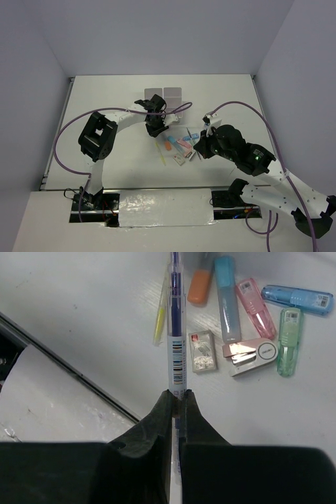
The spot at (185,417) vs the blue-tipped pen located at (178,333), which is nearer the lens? the spot at (185,417)
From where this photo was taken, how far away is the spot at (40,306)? 453 millimetres
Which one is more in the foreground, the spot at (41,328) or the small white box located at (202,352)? the small white box located at (202,352)
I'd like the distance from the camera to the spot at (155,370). 378 millimetres
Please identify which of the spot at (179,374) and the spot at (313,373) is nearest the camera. the spot at (179,374)
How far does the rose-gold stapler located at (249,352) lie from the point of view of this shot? 311 millimetres
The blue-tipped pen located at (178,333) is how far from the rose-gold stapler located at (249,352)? 204 millimetres
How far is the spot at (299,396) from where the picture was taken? 310 millimetres
